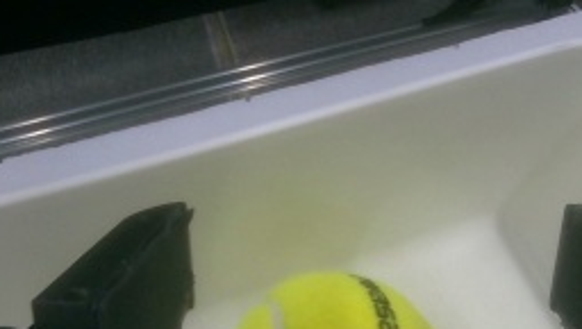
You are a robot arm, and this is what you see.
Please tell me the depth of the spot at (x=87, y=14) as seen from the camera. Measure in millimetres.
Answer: about 1112 millimetres
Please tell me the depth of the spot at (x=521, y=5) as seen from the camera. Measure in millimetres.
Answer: about 1351 millimetres
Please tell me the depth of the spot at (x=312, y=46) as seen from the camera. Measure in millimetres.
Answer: about 1269 millimetres
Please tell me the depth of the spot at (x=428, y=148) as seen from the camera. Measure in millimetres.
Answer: about 160 millimetres
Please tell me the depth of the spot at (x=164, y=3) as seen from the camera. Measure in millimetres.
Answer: about 1145 millimetres
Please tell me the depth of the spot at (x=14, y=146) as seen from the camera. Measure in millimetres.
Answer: about 1125 millimetres
